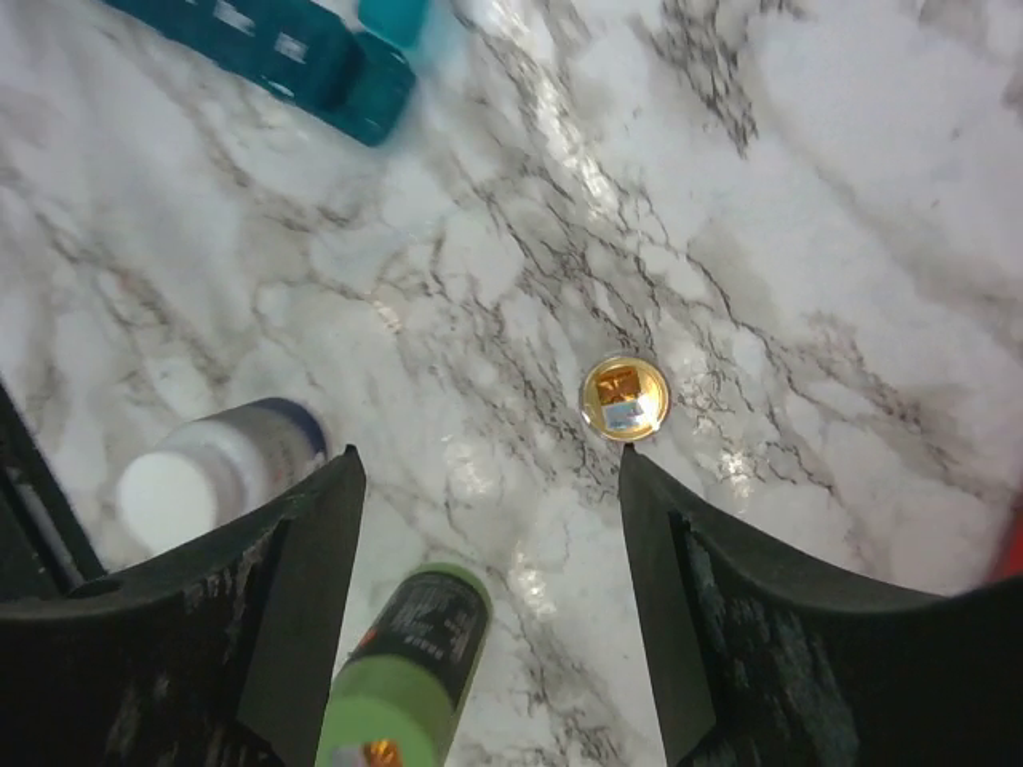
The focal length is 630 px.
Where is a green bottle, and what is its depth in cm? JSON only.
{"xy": [400, 691], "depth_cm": 21.1}
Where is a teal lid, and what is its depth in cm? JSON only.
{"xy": [395, 23], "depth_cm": 24.7}
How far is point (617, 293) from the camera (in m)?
0.275
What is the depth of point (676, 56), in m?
0.257
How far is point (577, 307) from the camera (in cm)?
27.9
